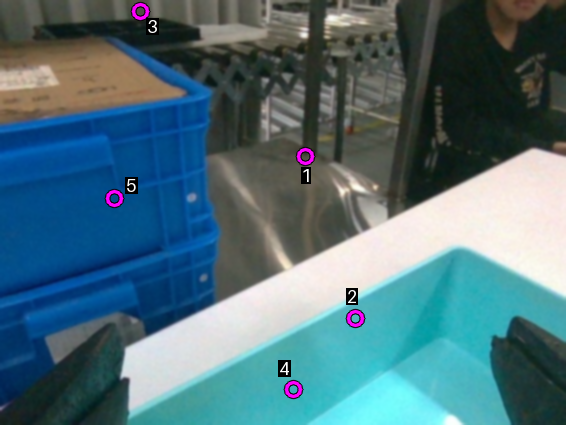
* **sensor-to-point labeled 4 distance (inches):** 12.8
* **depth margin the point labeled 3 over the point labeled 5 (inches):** 55.3
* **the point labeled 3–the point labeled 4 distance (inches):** 73.4
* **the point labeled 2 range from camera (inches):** 13.3
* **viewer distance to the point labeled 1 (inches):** 60.5
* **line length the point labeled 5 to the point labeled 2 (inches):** 9.9
